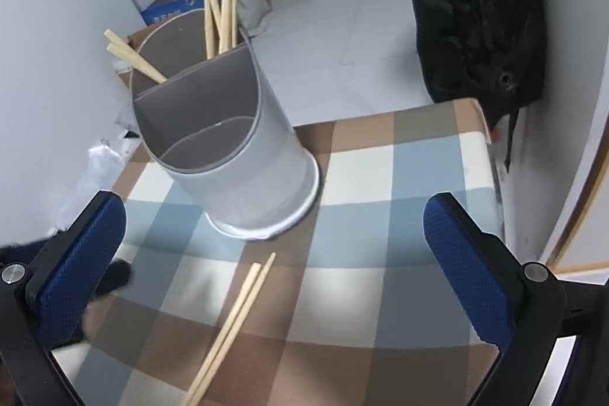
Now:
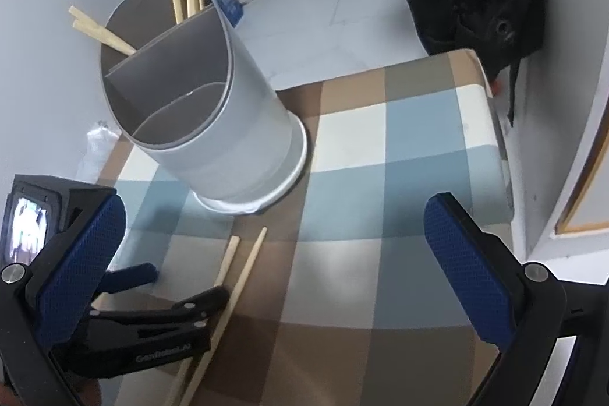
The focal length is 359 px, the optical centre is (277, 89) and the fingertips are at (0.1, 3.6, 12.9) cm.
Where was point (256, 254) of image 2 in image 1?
[265, 277]
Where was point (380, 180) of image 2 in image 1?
[386, 215]
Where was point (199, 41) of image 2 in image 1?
[230, 77]
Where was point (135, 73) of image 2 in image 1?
[164, 100]
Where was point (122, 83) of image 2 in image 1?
[151, 108]
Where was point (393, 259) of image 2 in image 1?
[396, 286]
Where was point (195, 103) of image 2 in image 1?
[222, 134]
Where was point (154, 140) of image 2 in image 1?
[181, 164]
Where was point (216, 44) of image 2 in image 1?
[247, 81]
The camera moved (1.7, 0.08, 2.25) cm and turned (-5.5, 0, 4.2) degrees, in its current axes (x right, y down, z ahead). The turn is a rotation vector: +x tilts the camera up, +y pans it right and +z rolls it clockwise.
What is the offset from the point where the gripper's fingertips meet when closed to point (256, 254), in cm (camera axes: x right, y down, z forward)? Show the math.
Same point in image 1: (265, 277)
Lens distortion: too large to triangulate
Depth by eye ≈ 25.3 cm
Right of the camera ≈ -1.5 cm
Down from the camera ≈ 12.6 cm
From the fingertips = (right, down, depth) − fingertips = (-1.5, 12.6, 25.3) − (0.1, 3.6, 12.9) = (-1.6, 9.0, 12.4) cm
If I closed now, would that point be between the fingertips? no
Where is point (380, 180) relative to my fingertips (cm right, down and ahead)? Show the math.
Same point in image 1: (386, 215)
Lens distortion: too large to triangulate
Depth by eye ≈ 25.1 cm
Right of the camera ≈ 7.6 cm
Down from the camera ≈ 6.7 cm
From the fingertips = (right, down, depth) − fingertips = (7.6, 6.7, 25.1) − (0.1, 3.6, 12.9) = (7.5, 3.1, 12.2) cm
If I closed now, would that point be between the fingertips? no
